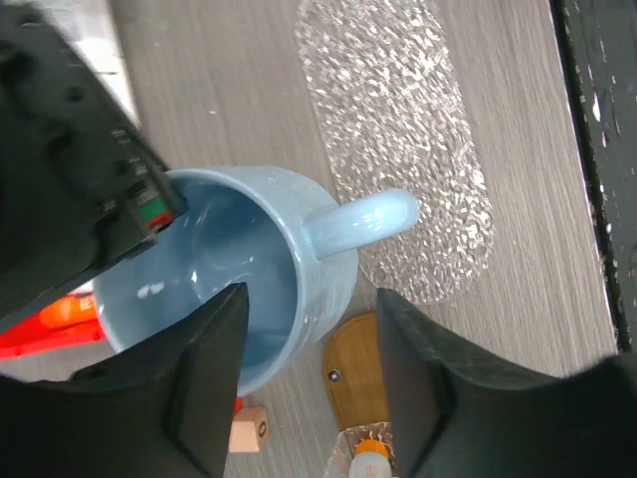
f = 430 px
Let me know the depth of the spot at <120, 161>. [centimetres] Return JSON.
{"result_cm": 10.6}
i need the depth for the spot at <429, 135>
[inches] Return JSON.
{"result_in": 13.9}
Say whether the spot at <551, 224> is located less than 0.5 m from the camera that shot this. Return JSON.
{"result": true}
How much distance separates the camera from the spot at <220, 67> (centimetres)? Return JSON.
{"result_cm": 39.4}
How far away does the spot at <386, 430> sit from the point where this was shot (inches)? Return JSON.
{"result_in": 14.1}
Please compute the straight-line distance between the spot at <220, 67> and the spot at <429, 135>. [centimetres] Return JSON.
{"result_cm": 19.9}
